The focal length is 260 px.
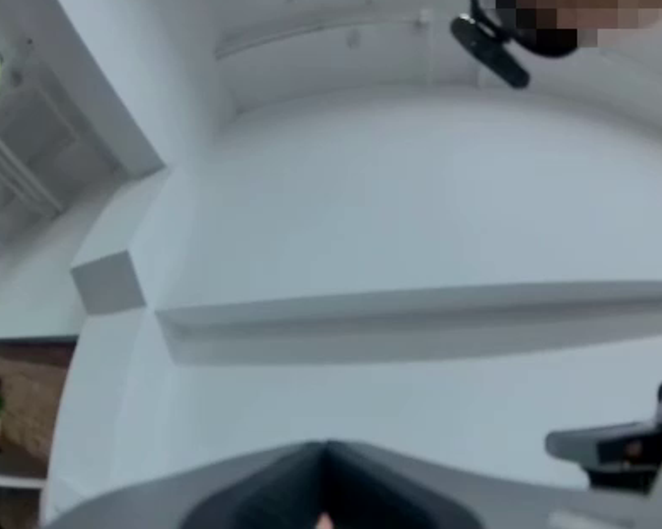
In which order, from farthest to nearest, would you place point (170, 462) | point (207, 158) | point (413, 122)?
point (207, 158), point (413, 122), point (170, 462)

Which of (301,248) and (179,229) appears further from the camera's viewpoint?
(179,229)

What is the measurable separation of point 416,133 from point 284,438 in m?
1.35

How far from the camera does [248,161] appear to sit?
4.023 ft

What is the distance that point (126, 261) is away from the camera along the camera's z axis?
714 millimetres

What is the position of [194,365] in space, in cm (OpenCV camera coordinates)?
(-48.3, 34.1, 77.8)

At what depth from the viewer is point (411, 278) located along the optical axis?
0.67 m

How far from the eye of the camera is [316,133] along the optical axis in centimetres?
129.2

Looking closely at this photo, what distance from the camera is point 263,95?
1.70m

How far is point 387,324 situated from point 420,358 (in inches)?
5.63

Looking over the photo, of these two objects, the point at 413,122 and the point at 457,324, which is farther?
the point at 413,122

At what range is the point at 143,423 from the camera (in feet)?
1.91

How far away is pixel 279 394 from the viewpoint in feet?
2.23

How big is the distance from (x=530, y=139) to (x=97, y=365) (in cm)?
205.0

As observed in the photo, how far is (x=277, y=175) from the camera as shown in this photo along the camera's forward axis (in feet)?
3.58

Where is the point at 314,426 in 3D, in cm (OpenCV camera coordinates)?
(-4.3, 44.3, 60.9)

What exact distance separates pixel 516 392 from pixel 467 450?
22.2 cm

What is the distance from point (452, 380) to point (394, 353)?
0.18 meters

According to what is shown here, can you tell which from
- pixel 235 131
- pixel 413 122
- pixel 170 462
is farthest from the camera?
pixel 235 131

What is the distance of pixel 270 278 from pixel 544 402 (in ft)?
2.90

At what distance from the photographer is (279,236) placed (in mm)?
850

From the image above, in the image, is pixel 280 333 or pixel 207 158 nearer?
pixel 280 333

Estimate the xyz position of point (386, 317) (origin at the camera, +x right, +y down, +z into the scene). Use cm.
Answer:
(17.4, 16.4, 77.8)
